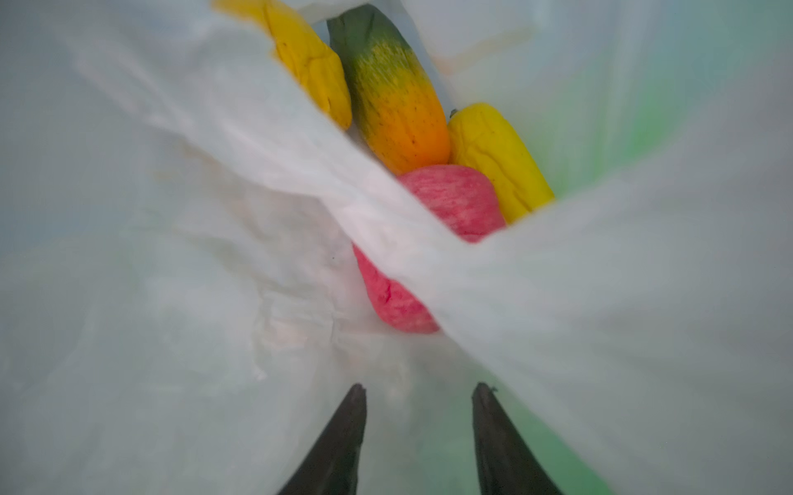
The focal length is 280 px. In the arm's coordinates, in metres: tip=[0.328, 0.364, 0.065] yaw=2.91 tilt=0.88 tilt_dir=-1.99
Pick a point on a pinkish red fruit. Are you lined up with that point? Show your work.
Pinkish red fruit: at (450, 201)
Spot straight below the gripper: (393, 386)
Offset right in the picture ≈ 0.013 m
Offset up in the picture ≈ 0.068 m
Picture right, in the arm's axes = (cos(yaw), sin(yaw)) = (cos(2.91), sin(2.91)) = (-0.973, 0.230)
Picture up, in the arm's axes = (-sin(yaw), cos(yaw)) = (-0.230, -0.973)
Move = offset right × picture right + offset up × picture up = 0.013 × (-0.973, 0.230) + 0.068 × (-0.230, -0.973) = (-0.028, -0.063) m
Target = tip + move = (0.328, 0.364) + (-0.028, -0.063) = (0.300, 0.301) m
Distance to move = √((-0.028)² + (-0.063)²) = 0.069 m
Lined up (within 0.02 m)? 0.069 ≥ 0.02, so no
